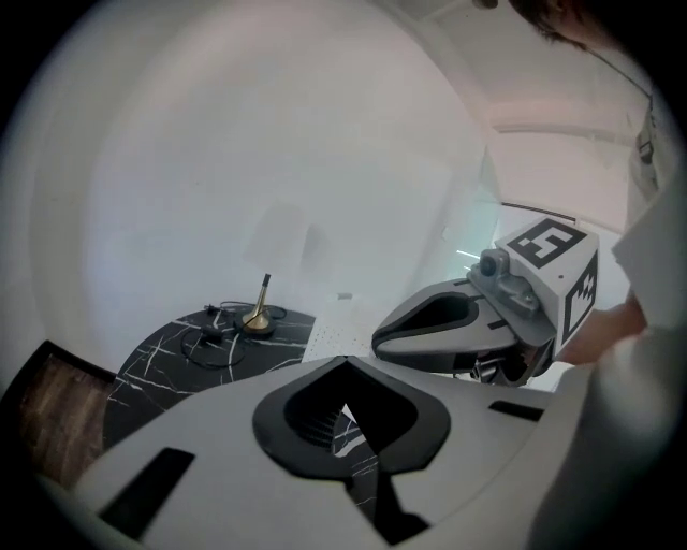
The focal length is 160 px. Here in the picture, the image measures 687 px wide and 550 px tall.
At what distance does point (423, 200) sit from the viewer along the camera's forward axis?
0.84 m

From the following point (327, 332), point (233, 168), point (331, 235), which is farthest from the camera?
point (331, 235)

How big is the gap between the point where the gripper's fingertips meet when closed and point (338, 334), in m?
0.22

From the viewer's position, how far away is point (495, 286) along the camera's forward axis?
0.351ft

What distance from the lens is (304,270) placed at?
66.1cm

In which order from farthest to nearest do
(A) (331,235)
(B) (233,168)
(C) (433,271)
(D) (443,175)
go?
(C) (433,271)
(D) (443,175)
(A) (331,235)
(B) (233,168)

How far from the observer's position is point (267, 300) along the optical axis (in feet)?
2.06

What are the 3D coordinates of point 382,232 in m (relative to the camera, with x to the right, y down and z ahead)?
(0.191, -0.216, 0.784)

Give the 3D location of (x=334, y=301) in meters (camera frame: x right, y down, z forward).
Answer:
(-0.026, 0.066, 0.408)

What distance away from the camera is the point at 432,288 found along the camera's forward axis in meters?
0.16

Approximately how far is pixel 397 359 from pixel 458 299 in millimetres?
80

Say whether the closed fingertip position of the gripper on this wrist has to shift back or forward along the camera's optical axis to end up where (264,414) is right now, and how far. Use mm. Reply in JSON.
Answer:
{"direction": "back", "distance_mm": 71}

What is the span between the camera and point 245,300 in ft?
1.90

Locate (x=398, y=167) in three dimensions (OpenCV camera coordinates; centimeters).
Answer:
(26.7, -53.7, 69.0)

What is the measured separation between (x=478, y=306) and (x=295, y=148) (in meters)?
0.67

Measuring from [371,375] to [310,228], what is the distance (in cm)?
60.2

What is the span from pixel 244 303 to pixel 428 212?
1.09 meters

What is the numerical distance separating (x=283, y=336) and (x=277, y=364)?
0.13 metres

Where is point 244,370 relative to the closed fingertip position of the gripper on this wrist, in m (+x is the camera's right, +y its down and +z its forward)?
(-0.241, 0.167, 0.199)

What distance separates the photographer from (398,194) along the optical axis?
0.75 metres

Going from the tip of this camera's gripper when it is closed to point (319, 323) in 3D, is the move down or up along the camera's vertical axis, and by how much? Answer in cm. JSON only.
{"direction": "down", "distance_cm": 5.4}

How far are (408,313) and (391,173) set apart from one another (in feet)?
2.54

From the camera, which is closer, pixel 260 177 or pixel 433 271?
pixel 260 177

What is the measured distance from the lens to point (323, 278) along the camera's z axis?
0.72 m

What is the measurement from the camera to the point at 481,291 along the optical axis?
0.12 metres

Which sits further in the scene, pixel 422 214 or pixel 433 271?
pixel 433 271

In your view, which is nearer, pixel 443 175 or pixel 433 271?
pixel 443 175
